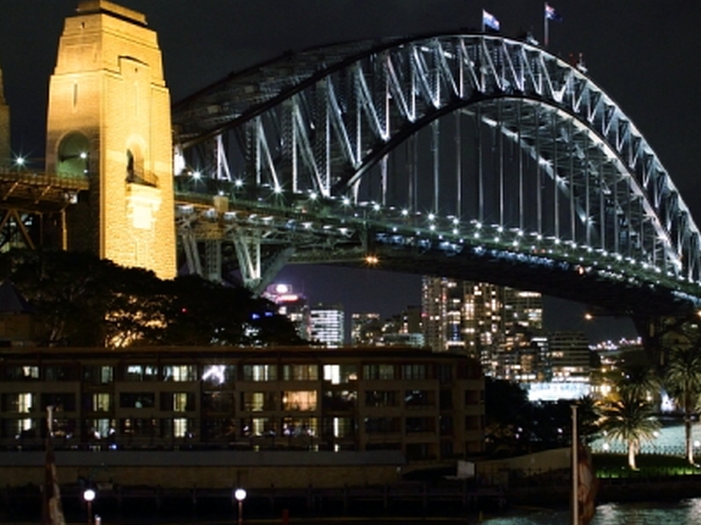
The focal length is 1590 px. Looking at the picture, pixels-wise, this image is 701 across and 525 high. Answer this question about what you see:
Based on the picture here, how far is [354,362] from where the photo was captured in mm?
73831

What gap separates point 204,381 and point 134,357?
3.41 m

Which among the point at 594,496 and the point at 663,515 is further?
the point at 663,515

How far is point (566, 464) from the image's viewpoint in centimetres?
7954

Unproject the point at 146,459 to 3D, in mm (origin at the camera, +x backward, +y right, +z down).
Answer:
(-71109, -9070, 8764)

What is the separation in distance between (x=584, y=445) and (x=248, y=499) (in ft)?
140

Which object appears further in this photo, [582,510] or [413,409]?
[413,409]

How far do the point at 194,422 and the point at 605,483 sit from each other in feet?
63.3

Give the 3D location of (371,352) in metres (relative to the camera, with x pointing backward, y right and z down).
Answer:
(-73.99, 0.98, 4.17)

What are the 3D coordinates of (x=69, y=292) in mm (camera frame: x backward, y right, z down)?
(-78469, -13780, 1467)

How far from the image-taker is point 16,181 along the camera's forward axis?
79951 mm

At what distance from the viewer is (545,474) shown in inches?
2910

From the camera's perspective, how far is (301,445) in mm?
72271

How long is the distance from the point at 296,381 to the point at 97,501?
10881 mm

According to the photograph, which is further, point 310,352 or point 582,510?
point 310,352

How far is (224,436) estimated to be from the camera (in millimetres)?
72947

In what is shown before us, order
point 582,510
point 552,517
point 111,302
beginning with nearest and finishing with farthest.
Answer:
point 582,510 → point 552,517 → point 111,302

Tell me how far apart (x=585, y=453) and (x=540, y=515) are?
137 ft

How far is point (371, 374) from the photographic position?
7380 cm

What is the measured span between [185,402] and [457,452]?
13.2 m

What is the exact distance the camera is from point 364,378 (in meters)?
73.6

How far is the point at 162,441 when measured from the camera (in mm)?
72846

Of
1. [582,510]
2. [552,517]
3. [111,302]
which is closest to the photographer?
[582,510]
